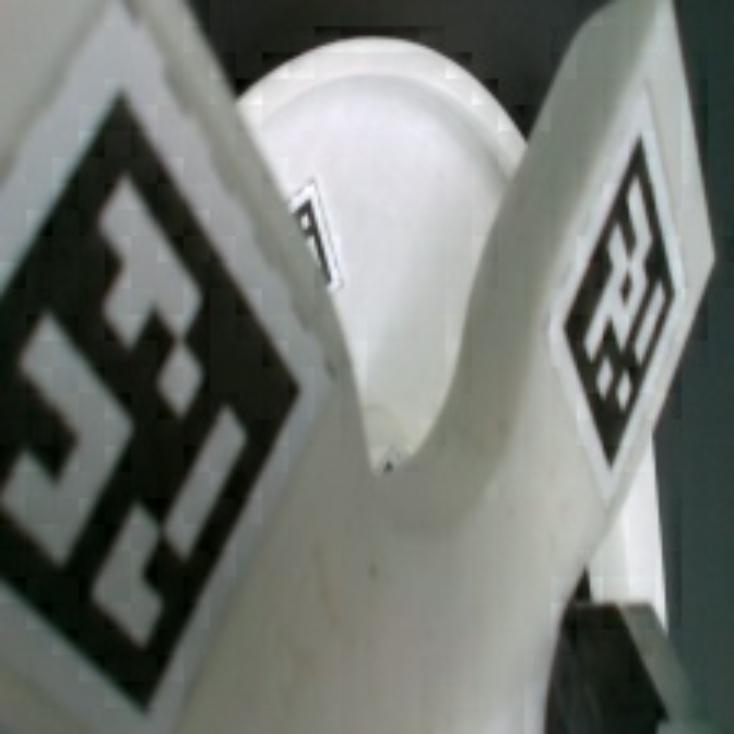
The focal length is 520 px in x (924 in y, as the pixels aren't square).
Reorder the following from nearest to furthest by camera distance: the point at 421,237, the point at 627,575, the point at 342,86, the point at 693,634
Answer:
1. the point at 342,86
2. the point at 421,237
3. the point at 627,575
4. the point at 693,634

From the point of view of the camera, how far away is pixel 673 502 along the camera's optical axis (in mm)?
288

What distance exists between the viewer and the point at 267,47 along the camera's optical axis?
184mm

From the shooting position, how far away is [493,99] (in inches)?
7.88

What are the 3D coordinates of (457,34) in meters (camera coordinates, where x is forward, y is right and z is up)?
(0.207, 0.034, 0.074)

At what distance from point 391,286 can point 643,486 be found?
131 millimetres

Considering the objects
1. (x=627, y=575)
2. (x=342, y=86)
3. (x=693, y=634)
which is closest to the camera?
(x=342, y=86)

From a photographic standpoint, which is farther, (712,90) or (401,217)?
(712,90)

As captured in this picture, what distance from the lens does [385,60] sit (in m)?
0.181

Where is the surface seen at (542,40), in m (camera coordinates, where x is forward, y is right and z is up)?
(0.222, 0.073, 0.077)

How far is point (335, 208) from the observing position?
0.642 feet

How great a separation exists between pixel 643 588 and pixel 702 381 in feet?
0.268

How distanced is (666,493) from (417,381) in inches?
6.38

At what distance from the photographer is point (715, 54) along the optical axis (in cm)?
25.8

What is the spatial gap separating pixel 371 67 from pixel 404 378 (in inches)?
2.86

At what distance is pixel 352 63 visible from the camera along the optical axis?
0.177 meters

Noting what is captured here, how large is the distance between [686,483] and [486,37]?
18.8 centimetres

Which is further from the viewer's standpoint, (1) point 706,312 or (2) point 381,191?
(1) point 706,312

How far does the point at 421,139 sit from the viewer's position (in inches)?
7.94

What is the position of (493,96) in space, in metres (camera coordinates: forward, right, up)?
(0.216, 0.050, 0.062)

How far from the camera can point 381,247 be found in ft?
0.673

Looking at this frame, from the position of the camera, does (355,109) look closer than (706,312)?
Yes

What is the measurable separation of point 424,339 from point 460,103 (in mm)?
55
